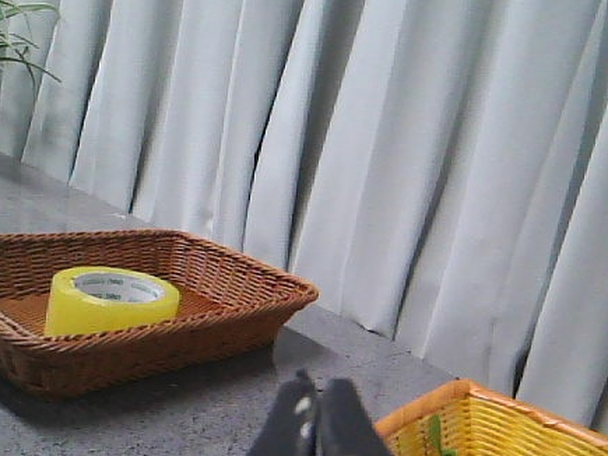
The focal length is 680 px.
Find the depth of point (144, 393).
562 mm.
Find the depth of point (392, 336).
830 mm.
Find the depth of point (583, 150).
678 mm.
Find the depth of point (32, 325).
620 mm.
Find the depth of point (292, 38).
949 mm.
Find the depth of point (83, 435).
485 mm.
